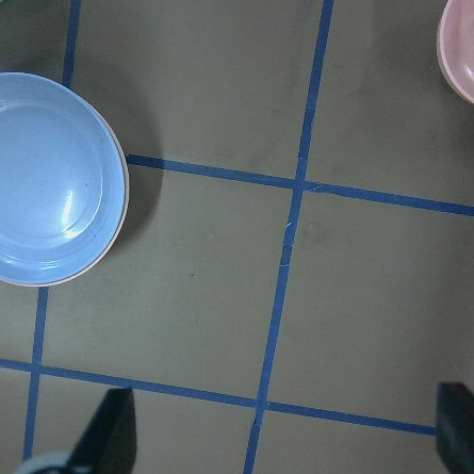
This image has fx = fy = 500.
Camera view: the blue plate near (25, 170) left or right of the gripper?
a) left
b) right
=> a)
How far is the blue plate near (25, 170) in front of your fingers, counting only the gripper's forward direction?
a) 171 millimeters
b) 708 millimeters
c) 84 millimeters
d) 348 millimeters
=> d)
If I want the jaws centered on the blue plate near (25, 170) vertically in the wrist view, how far up or down do I go?
a) 68 millimeters down
b) 68 millimeters up
=> b)
